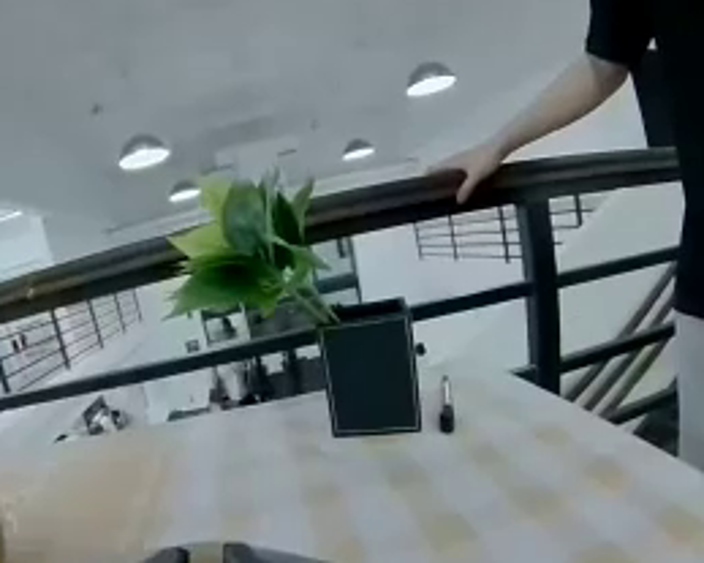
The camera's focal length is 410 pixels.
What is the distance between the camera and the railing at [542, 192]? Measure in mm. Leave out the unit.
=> 824
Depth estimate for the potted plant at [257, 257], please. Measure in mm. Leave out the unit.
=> 347
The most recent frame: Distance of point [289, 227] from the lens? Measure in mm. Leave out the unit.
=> 344
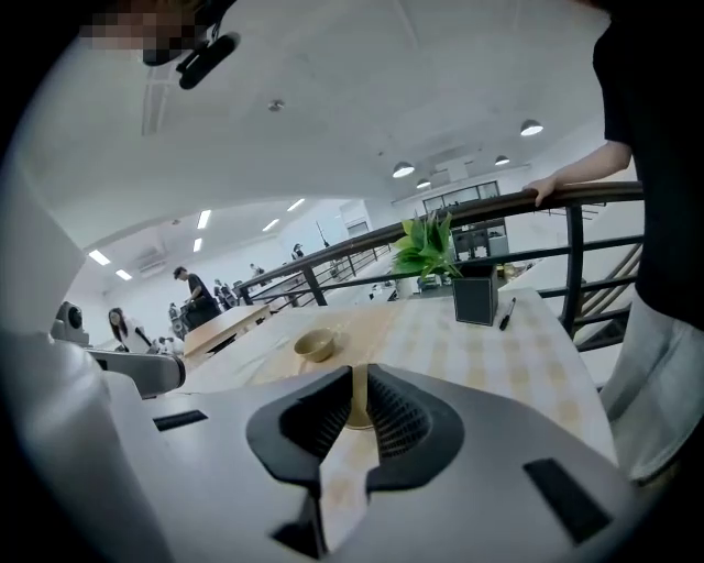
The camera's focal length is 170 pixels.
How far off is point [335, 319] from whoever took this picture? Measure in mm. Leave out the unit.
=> 626
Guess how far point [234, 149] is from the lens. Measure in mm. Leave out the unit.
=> 1718
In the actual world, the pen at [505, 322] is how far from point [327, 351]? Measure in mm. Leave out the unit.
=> 424
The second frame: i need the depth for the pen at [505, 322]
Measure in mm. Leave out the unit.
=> 285
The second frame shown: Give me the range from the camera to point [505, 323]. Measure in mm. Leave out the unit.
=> 284
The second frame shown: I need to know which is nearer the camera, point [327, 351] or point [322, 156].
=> point [327, 351]
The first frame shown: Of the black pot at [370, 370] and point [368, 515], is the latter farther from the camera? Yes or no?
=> no
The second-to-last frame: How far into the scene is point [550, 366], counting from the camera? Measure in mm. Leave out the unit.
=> 870
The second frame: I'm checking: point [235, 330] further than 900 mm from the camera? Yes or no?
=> yes
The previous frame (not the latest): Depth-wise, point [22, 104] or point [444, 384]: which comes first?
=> point [444, 384]
